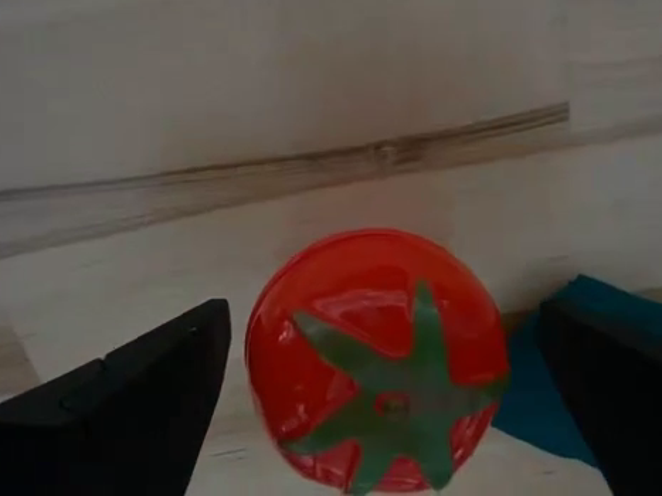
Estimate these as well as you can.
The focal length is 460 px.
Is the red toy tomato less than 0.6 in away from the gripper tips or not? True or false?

False

